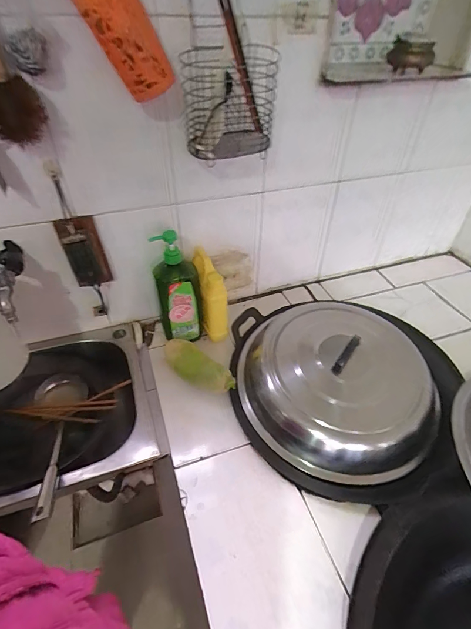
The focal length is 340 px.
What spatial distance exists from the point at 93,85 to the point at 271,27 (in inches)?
13.61

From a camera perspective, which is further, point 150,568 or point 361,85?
point 150,568

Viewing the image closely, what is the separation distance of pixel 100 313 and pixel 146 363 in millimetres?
164

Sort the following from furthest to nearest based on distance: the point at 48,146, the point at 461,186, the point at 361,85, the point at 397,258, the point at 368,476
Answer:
the point at 397,258 → the point at 461,186 → the point at 361,85 → the point at 368,476 → the point at 48,146

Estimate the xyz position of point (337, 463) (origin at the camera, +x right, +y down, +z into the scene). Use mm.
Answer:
(197, 287, 661)

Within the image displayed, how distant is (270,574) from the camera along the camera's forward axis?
0.507 metres

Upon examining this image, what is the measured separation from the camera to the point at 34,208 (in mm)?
633

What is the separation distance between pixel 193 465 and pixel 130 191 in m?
0.542

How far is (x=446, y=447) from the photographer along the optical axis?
70.7cm

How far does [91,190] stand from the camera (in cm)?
65.5

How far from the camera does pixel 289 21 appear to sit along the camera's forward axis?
24.40 inches

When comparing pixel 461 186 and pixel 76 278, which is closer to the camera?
pixel 76 278

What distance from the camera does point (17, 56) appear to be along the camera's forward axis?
46.2 centimetres

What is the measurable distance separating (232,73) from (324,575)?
0.767 m

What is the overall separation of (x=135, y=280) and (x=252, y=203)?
321 millimetres

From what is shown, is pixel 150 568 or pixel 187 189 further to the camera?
pixel 150 568

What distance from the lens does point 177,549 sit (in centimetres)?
117.9

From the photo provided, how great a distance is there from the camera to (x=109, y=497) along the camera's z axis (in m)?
1.214

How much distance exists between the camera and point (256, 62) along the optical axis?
1.941 ft

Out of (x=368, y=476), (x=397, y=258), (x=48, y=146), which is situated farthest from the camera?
(x=397, y=258)

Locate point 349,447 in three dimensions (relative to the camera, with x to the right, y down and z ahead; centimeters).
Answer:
(21.5, 25.0, 64.5)

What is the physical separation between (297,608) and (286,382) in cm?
40.9

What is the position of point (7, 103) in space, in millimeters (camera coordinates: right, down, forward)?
(-326, -303, 492)
